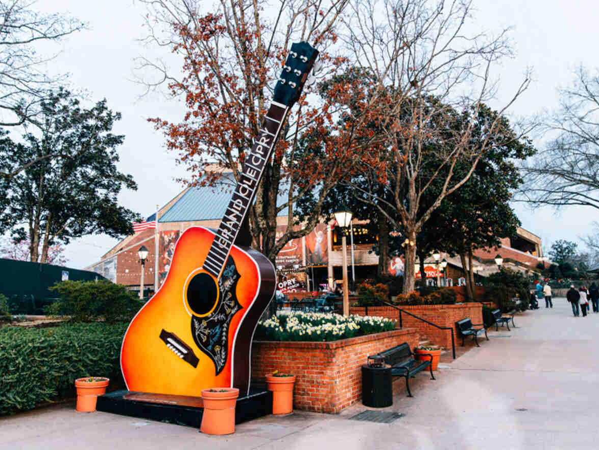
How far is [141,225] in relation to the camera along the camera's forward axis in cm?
2563

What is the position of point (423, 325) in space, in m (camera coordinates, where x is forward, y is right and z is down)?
(13.98, 3.84, 3.10)

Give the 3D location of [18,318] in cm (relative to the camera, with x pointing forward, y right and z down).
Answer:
(1223, -740, 246)

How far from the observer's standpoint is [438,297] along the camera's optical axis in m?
15.0

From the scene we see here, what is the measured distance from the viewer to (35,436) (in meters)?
5.58

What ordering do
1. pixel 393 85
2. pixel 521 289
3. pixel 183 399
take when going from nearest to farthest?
pixel 183 399 < pixel 393 85 < pixel 521 289

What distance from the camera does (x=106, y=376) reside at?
26.2 feet

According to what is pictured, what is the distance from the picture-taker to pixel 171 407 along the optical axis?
6.27 metres

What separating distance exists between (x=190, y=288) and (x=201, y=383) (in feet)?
4.63

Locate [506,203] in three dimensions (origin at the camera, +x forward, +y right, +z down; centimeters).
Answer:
(2364, 1088, -112)

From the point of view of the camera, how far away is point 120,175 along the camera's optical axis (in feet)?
79.1

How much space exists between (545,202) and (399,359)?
19728 millimetres

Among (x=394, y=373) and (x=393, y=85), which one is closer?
(x=394, y=373)

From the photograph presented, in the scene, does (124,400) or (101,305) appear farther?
(101,305)

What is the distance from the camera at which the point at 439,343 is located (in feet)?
44.7

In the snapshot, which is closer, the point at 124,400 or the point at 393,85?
the point at 124,400

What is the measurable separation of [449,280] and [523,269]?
1094 cm

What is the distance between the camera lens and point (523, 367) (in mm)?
10029

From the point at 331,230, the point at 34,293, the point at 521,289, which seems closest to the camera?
the point at 34,293

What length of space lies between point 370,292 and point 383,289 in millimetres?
999

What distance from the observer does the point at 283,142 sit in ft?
31.9

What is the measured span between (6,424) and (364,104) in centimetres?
895

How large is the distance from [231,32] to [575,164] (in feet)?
67.1
